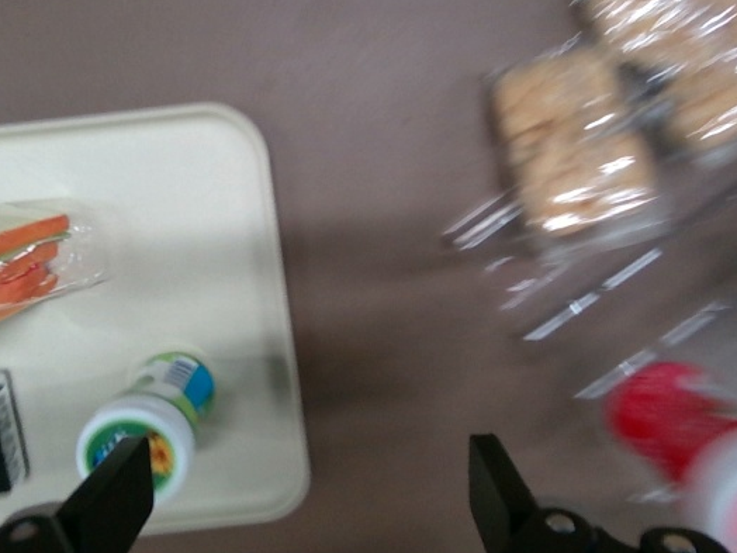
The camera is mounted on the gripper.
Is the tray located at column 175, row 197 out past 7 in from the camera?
Yes.
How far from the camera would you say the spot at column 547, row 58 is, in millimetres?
303 mm.
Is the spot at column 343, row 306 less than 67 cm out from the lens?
Yes.
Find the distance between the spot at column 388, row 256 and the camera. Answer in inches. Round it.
13 in.
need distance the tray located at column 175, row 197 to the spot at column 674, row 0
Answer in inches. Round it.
12 in.
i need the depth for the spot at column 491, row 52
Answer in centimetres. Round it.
31 cm.
